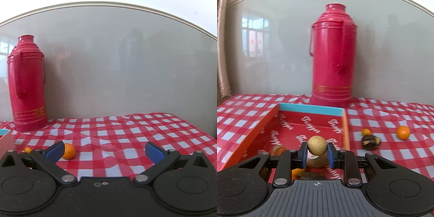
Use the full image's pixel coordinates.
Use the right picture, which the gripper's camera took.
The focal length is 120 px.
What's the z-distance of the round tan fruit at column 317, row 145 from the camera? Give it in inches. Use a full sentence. The camera is separated from the round tan fruit at column 317, row 145 by 5.0 inches.
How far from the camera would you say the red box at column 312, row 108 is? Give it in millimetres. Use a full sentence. From the viewpoint of this photo, the red box at column 312, row 108 is 303 millimetres away.
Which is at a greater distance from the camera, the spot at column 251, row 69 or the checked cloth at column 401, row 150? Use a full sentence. Comparing the checked cloth at column 401, row 150 and the spot at column 251, row 69, the more distant object is the spot at column 251, row 69.
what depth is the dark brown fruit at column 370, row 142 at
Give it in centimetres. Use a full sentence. Along the camera's viewing axis, the dark brown fruit at column 370, row 142 is 23.8 centimetres out.
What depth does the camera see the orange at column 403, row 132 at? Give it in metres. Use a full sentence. The orange at column 403, row 132 is at a depth of 0.270 metres.
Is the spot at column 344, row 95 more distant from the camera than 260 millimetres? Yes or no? Yes.
